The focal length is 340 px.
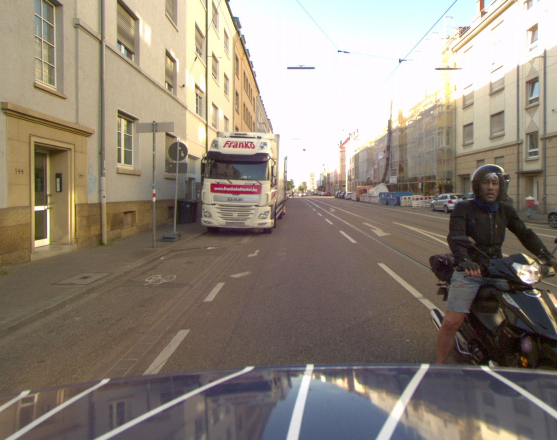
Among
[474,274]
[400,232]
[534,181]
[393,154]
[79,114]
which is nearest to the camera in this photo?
[474,274]

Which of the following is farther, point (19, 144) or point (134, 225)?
point (134, 225)

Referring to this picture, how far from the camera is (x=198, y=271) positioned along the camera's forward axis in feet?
24.6

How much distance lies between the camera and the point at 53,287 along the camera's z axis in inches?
241

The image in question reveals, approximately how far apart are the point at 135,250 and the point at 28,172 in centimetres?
314

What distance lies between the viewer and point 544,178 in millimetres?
18483

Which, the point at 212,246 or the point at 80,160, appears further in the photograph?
the point at 212,246

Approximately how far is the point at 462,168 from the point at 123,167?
2730cm

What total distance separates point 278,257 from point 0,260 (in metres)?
5.38

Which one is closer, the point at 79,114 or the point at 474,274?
the point at 474,274

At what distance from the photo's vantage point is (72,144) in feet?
27.7

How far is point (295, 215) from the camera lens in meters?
23.8

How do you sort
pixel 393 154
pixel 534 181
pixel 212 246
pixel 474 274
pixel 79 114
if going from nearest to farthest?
pixel 474 274 < pixel 79 114 < pixel 212 246 < pixel 534 181 < pixel 393 154

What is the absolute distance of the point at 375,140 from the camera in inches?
2074

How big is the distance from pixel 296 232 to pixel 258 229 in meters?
2.49

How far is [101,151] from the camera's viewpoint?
30.9 ft

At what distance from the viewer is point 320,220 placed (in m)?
19.1

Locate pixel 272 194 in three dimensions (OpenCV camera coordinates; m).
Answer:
(-0.12, -0.92, 12.15)

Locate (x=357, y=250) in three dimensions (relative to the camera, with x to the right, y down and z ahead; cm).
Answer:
(225, 84, 930)

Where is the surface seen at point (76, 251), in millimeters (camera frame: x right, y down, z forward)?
(-4741, 706, 8737)

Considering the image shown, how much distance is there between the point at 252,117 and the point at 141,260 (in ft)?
116

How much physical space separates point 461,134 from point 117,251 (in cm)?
2893

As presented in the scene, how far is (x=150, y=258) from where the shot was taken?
8.44 m
